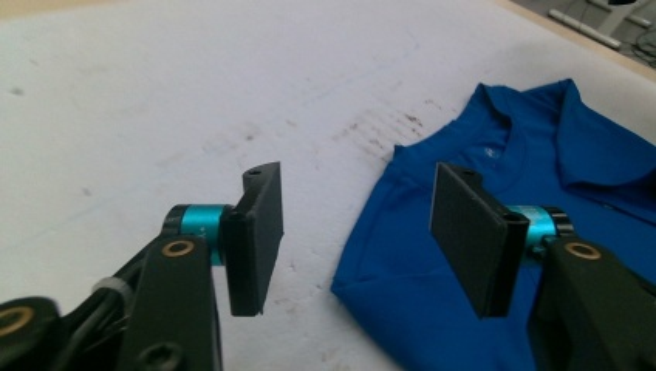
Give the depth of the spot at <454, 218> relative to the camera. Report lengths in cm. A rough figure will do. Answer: Its depth is about 9 cm.
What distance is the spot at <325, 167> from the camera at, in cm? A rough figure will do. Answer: It's 22 cm away.
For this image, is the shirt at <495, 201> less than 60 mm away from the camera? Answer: No
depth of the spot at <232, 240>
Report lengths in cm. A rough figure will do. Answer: Close to 8 cm.
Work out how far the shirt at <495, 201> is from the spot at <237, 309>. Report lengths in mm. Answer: Somewhere around 70 mm.
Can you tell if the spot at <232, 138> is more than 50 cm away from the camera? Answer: No
